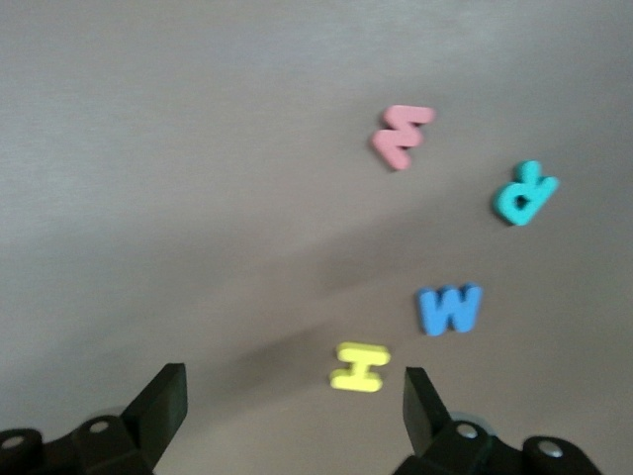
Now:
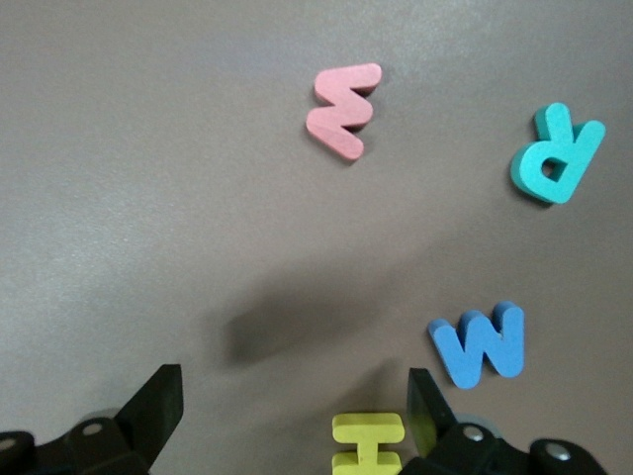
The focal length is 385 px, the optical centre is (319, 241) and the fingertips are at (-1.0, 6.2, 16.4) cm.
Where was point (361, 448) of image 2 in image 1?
[355, 367]
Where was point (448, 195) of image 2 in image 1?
[451, 205]
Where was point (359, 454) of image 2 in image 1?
[353, 370]
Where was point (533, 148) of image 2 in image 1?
[511, 186]
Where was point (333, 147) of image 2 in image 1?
[387, 158]
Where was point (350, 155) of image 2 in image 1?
[398, 167]
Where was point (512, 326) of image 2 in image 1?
[473, 299]
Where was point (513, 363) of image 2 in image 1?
[468, 323]
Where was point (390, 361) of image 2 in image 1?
[386, 310]
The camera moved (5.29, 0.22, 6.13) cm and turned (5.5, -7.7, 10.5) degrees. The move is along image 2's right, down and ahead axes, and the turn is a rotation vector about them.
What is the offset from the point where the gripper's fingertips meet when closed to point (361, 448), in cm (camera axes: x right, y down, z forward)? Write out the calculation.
Match in image 1: (355, 367)
Lens distortion: small
Corrected for the turn = (355, 367) rotated by (-5.5, 7.7, -10.5) degrees = (438, 399)
Disparity in x = 438 - 361 = 77 px
Pixels from centre = 438 - 319 = 119 px
Depth = (focal length × move right - pixels from centre × move ahead) / disparity = (385 × 5.29 - 119 × 6.13) / 77 = (2036.65 - 729.47) / 77 = 1307.18 / 77 = 17.0 cm
Right of the camera = (x - centre x) × depth / focal length = (361 - 319) × 17.0 / 385 = 1.9 cm
Down from the camera = (y - centre y) × depth / focal length = (448 - 241) × 17.0 / 385 = 9.1 cm
Offset = (right, down, depth) - fingertips = (1.9, 9.1, 17.0) - (-1.0, 6.2, 16.4) = (2.9, 2.9, 0.6) cm
Is that point where the fingertips would close? no
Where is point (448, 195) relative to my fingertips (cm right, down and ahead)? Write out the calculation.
Match in image 1: (451, 205)
Lens distortion: small
Corrected for the turn = (451, 205) rotated by (-5.5, 7.7, -10.5) degrees = (504, 211)
Disparity in x = 504 - 448 = 56 px
Pixels from centre = 504 - 319 = 185 px
Depth = (focal length × move right - pixels from centre × move ahead) / disparity = (385 × 5.29 - 185 × 6.13) / 56 = (2036.65 - 1134.05) / 56 = 902.6 / 56 = 16.1 cm
Right of the camera = (x - centre x) × depth / focal length = (448 - 319) × 16.1 / 385 = 5.4 cm
Down from the camera = (y - centre y) × depth / focal length = (195 - 241) × 16.1 / 385 = -1.9 cm
Offset = (right, down, depth) - fingertips = (5.4, -1.9, 16.1) - (-1.0, 6.2, 16.4) = (6.4, -8.1, -0.3) cm
Is that point where the fingertips would close? no
